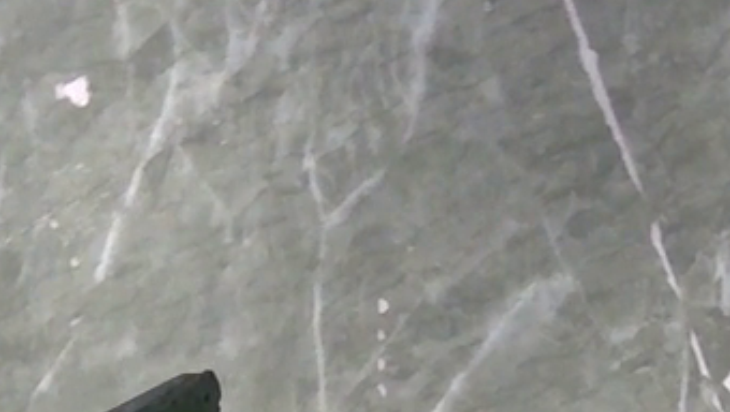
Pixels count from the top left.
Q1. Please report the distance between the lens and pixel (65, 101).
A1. About 0.360 metres

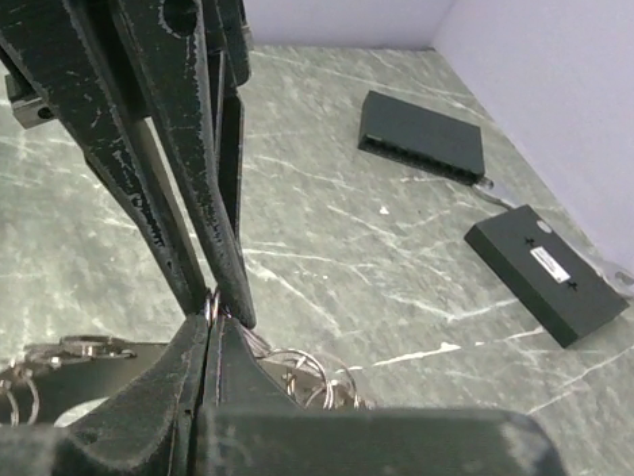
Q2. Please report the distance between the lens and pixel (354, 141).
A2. About 0.758 metres

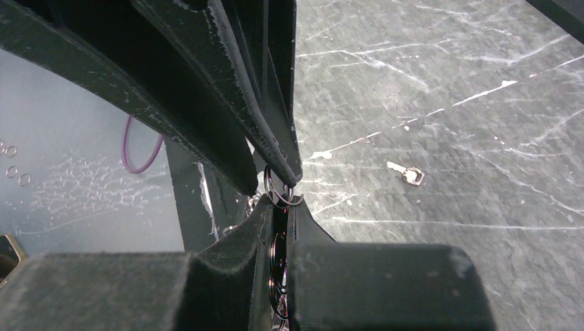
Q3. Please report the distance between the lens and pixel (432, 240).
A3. About 0.395 metres

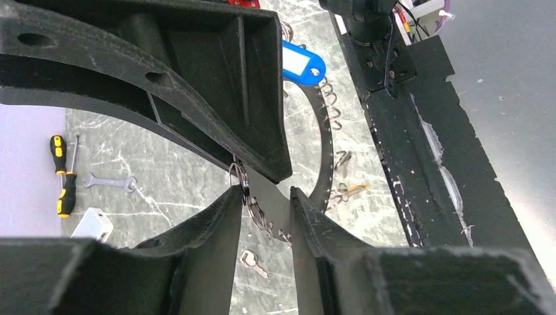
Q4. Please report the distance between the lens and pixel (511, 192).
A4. About 0.328 metres

